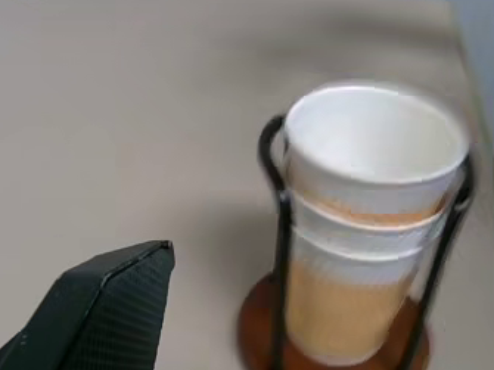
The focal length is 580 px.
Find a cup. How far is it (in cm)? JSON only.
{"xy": [378, 154], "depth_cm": 26.2}
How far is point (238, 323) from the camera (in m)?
0.318
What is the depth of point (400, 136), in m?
0.260
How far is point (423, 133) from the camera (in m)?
0.255
